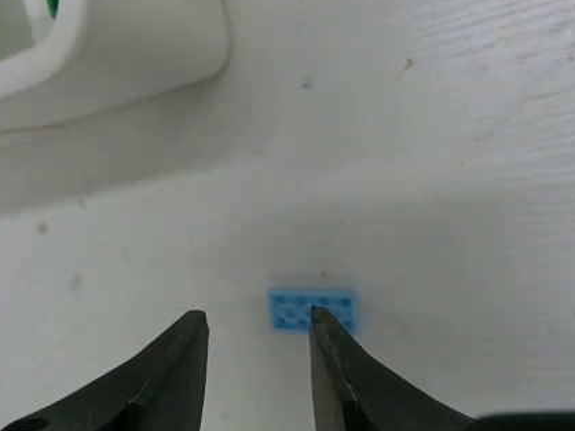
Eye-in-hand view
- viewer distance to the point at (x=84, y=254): 22 cm
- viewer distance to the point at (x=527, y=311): 17 cm
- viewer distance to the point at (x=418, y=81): 17 cm
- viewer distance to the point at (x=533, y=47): 16 cm
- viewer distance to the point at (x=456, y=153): 17 cm
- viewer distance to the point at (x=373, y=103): 17 cm
